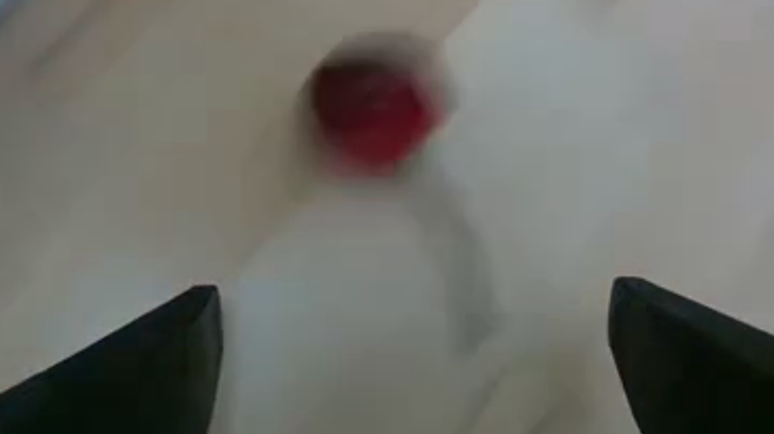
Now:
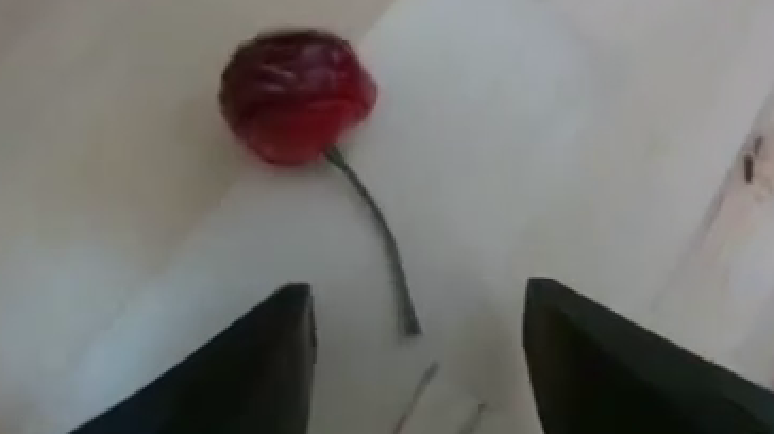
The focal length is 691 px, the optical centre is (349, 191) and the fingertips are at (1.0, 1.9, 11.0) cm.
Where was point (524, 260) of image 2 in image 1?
[597, 263]
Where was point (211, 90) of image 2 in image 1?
[290, 104]
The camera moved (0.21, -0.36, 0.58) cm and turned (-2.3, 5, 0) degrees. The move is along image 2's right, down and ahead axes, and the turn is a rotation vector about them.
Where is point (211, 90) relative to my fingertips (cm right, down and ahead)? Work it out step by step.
Same point in image 1: (290, 104)
Lens distortion: small
With the camera's turn undone = (290, 104) rotated by (2.3, -5, 0) degrees = (228, 74)
Shift in x = 228 - 211 = 17 px
Pixels from centre = 228 - 349 = -121 px
Depth = (focal length × move right - pixels from centre × move ahead) / shift = (691 × 0.21 - (-121) × 0.58) / 17 = (145.11 - (-70.18)) / 17 = 215.29 / 17 = 12.7 cm
Right of the camera = (x - centre x) × depth / focal length = (211 - 349) × 12.7 / 691 = -2.5 cm
Down from the camera = (y - centre y) × depth / focal length = (90 - 191) × 12.7 / 691 = -1.9 cm
Offset = (right, down, depth) - fingertips = (-2.5, -1.9, 12.7) - (1.0, 1.9, 11.0) = (-3.5, -3.8, 1.7) cm
If I closed now, would that point be between the fingertips? no
